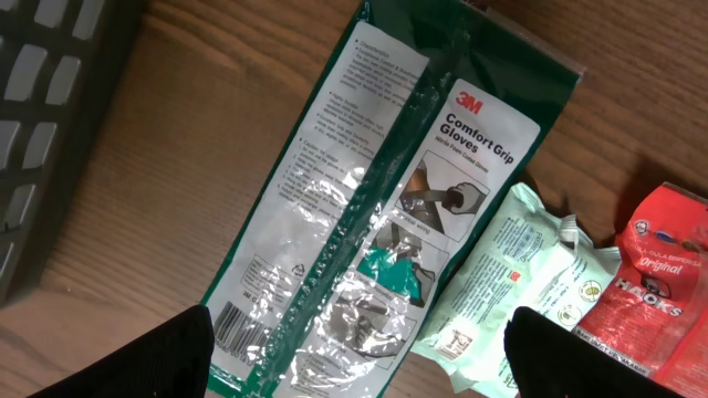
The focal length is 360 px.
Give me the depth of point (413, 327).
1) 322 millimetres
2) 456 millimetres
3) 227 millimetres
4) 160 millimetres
3) 227 millimetres
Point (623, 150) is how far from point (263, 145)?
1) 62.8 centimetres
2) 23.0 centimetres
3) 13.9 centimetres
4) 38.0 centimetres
2) 23.0 centimetres
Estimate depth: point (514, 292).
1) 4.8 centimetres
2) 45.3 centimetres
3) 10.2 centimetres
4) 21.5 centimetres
4) 21.5 centimetres
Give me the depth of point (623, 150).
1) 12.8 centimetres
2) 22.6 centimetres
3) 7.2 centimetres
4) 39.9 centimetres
2) 22.6 centimetres
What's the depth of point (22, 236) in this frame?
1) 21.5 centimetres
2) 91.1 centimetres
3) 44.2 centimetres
1) 21.5 centimetres
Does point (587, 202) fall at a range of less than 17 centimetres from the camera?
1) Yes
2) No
2) No
